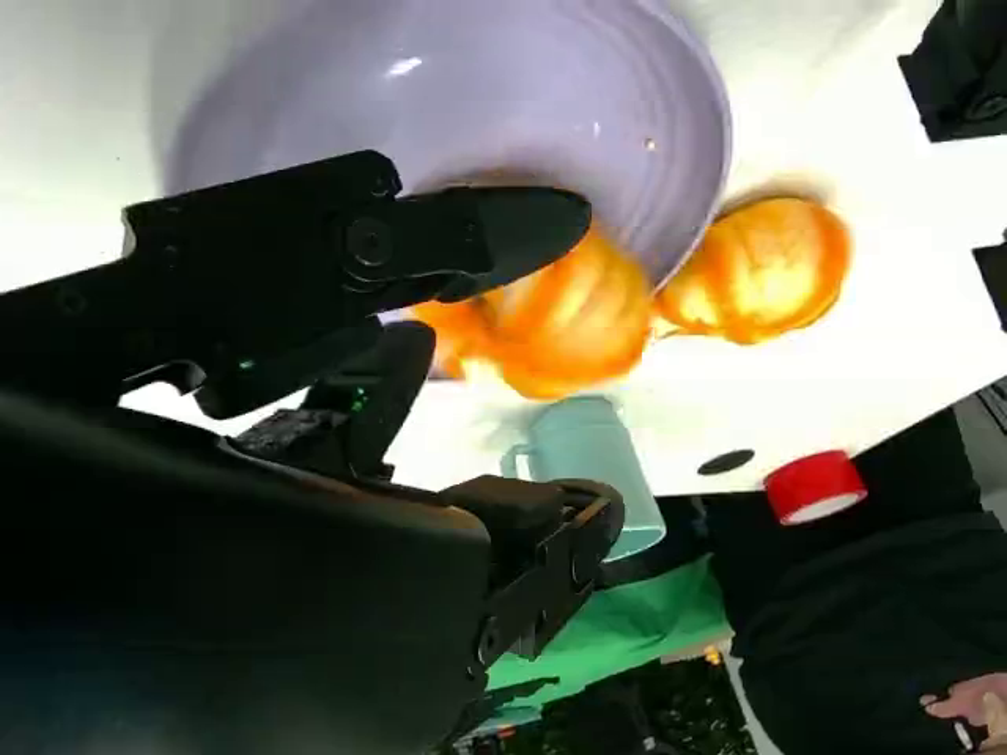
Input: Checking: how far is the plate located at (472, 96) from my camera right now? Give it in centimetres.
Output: Looks like 20.2 centimetres.
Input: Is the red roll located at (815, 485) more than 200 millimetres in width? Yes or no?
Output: No
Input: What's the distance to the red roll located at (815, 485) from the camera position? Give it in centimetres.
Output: The depth is 64.9 centimetres.
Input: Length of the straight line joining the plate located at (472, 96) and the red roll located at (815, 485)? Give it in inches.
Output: Best guess: 23.5 inches.
